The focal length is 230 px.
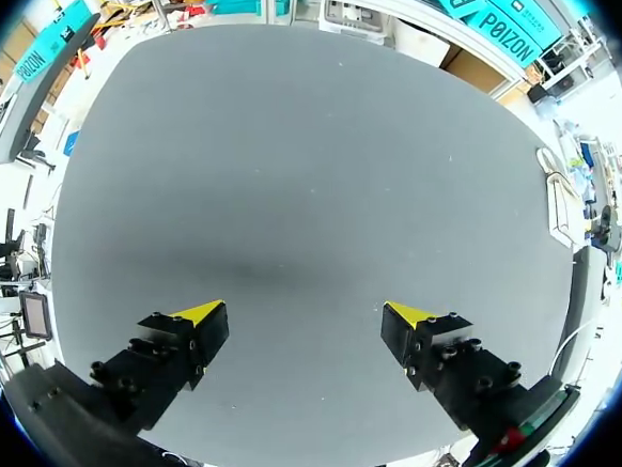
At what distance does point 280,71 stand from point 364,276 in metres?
0.270

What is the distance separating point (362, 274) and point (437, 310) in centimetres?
11.3

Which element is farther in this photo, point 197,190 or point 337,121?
point 337,121

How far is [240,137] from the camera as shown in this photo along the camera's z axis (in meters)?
0.222

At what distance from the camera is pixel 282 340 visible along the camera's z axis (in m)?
0.210

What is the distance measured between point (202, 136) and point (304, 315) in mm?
223

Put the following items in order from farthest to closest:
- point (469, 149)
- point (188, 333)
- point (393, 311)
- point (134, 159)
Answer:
1. point (469, 149)
2. point (134, 159)
3. point (393, 311)
4. point (188, 333)

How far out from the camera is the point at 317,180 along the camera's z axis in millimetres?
227

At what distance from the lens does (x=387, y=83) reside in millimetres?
253

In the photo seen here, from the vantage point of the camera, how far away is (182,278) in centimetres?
20.3

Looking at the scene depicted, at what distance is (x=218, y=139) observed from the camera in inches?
8.63

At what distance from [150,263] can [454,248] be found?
0.355m

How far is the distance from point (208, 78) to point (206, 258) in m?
0.232

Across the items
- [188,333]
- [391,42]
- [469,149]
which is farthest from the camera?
[391,42]

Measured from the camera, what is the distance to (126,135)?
0.672 feet

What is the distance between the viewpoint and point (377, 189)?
9.22 inches

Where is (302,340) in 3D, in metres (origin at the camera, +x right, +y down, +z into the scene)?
(-0.008, 0.108, 0.212)

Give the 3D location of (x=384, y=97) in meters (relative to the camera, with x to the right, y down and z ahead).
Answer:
(0.098, -0.178, 0.249)

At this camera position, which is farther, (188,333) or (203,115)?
(203,115)

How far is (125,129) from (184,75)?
112 mm

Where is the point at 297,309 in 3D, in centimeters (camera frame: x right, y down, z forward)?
(-1.3, 7.5, 21.4)

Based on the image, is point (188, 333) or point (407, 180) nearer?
point (188, 333)

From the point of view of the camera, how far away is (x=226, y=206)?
0.704 feet
